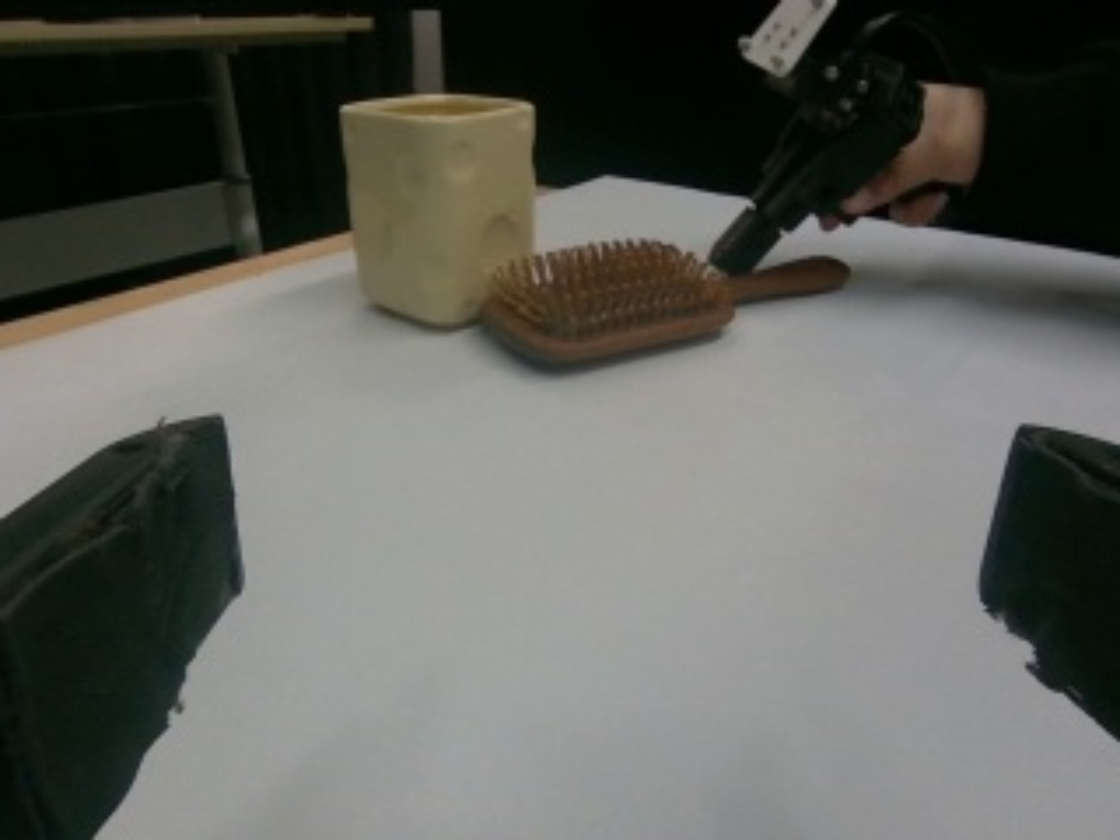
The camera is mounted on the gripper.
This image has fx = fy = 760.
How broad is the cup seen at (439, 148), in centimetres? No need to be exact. 10 cm
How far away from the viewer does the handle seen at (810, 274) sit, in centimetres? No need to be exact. 47 cm
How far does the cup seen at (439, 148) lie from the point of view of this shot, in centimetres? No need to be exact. 36 cm
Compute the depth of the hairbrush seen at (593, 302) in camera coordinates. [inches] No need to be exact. 14 in
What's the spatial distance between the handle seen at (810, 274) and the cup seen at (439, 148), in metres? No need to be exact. 0.24 m
